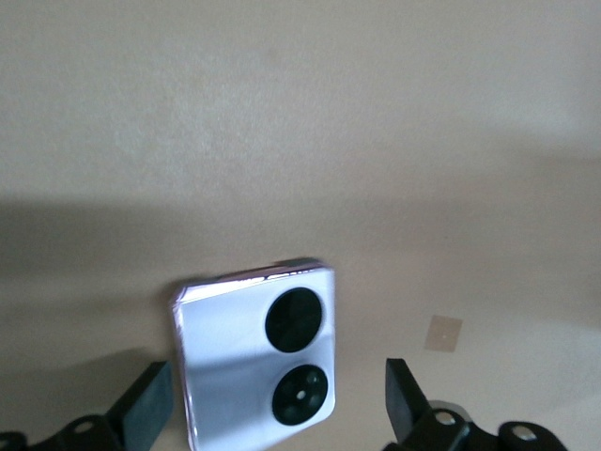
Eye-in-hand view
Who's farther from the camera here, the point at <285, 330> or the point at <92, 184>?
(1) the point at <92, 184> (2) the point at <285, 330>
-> (2)
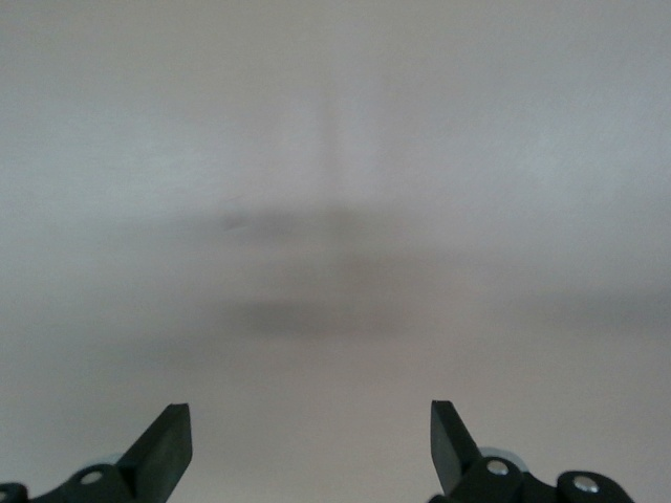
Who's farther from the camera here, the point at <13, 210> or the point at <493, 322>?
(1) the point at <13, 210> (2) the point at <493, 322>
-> (1)
